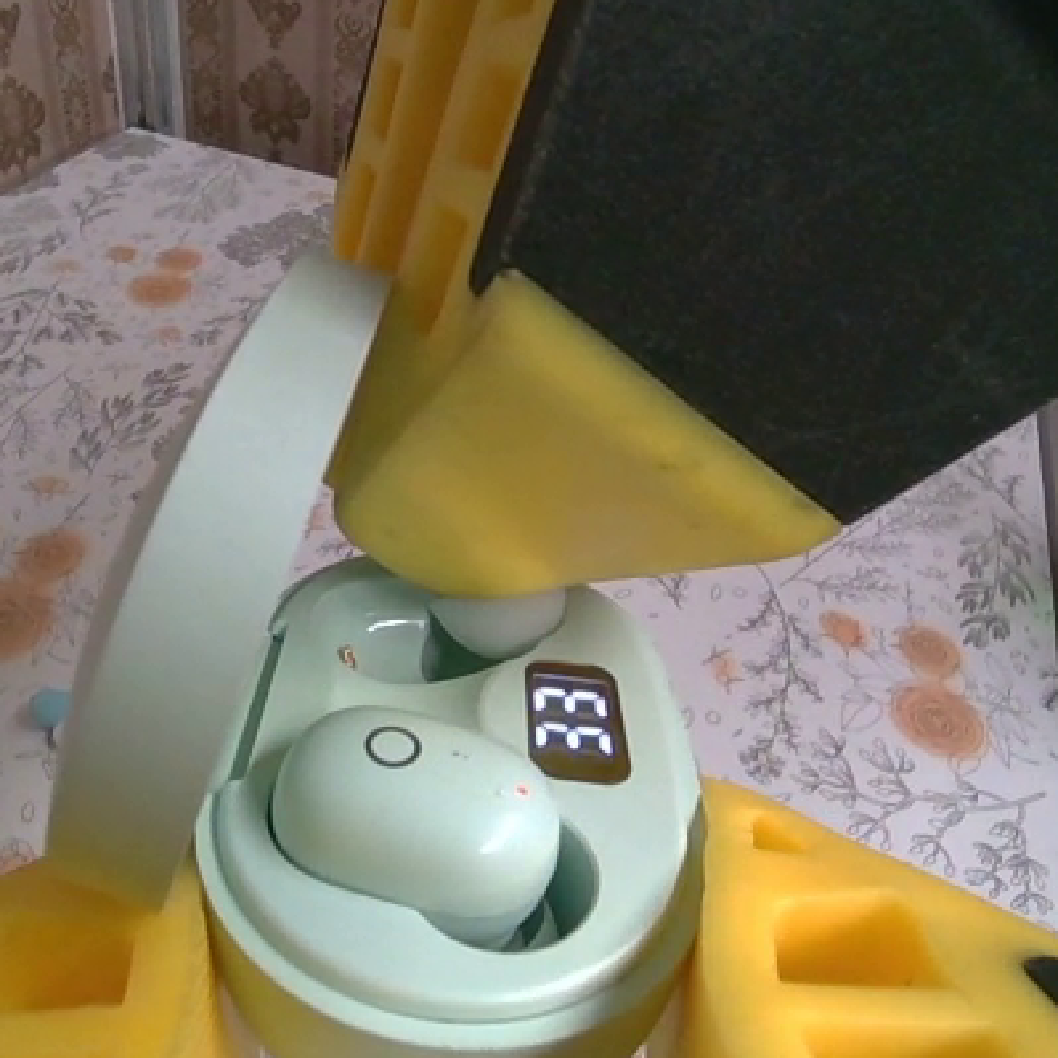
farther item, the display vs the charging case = display
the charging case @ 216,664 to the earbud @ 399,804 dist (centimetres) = 2
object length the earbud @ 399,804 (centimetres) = 2
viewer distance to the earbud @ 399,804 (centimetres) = 7
